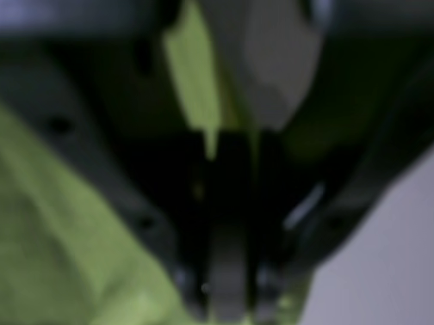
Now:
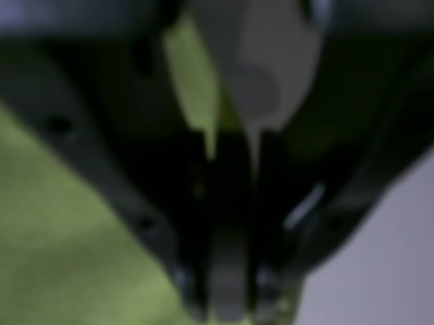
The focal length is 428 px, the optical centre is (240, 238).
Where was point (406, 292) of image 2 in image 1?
out of view
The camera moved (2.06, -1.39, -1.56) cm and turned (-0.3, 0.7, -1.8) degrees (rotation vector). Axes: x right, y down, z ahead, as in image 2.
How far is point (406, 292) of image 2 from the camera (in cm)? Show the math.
Match in image 1: out of view, so can't triangulate
Estimated depth ≈ 21.1 cm
